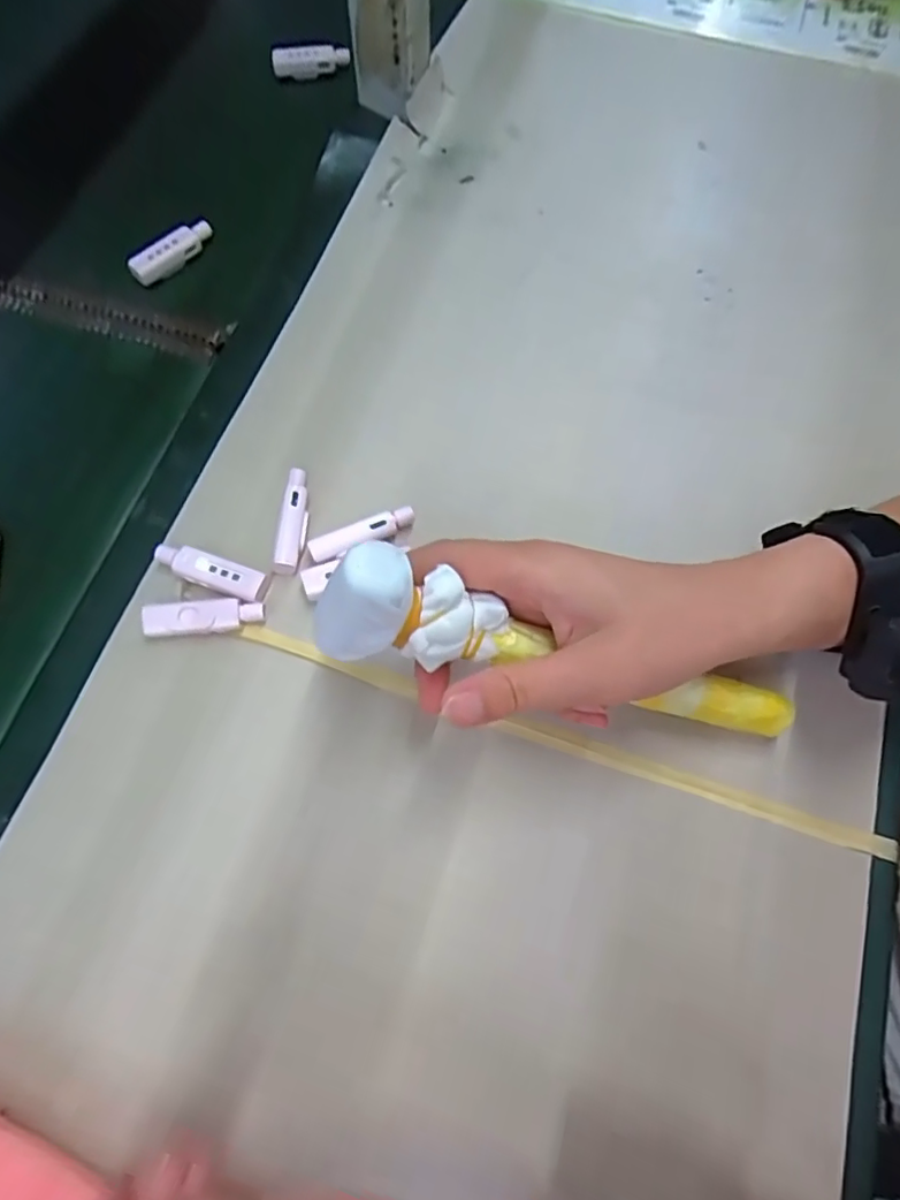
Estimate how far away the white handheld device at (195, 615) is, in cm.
32.0
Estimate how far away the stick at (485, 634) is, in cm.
26.8
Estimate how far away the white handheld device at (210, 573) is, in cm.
32.9
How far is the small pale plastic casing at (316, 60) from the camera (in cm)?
48.7
